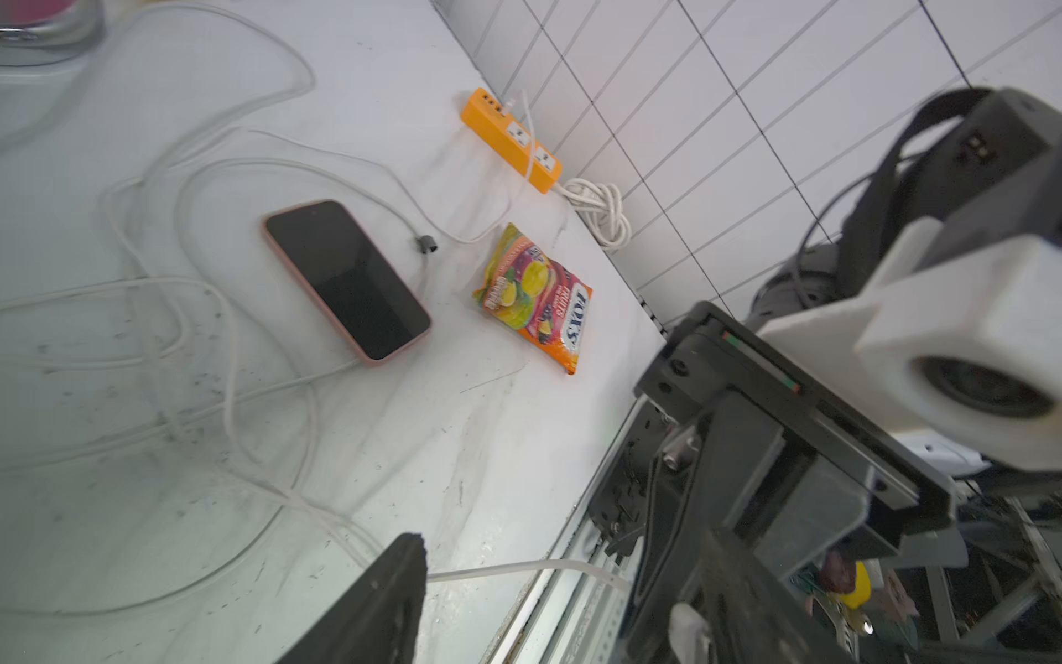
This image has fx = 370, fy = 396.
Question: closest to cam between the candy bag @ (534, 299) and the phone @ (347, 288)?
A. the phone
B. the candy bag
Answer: A

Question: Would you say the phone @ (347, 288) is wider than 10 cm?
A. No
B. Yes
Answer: A

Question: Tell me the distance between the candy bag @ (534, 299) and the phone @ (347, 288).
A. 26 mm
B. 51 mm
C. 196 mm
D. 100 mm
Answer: C

